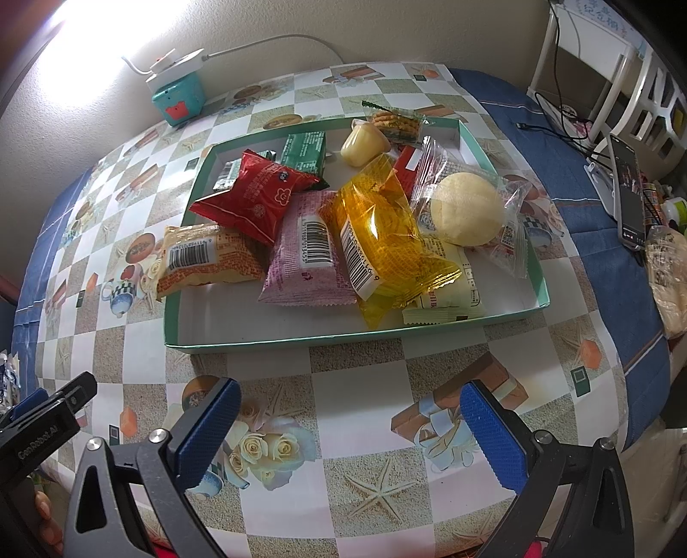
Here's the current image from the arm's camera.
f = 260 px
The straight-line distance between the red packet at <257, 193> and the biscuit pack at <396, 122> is 6 in.
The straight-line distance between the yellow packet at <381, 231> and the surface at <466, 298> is 3 in.
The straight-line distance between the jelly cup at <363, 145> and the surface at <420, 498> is 11 in.
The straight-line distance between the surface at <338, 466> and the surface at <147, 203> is 14 in.
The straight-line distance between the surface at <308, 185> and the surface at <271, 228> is 2 in.
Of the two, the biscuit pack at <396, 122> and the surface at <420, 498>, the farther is the biscuit pack at <396, 122>.
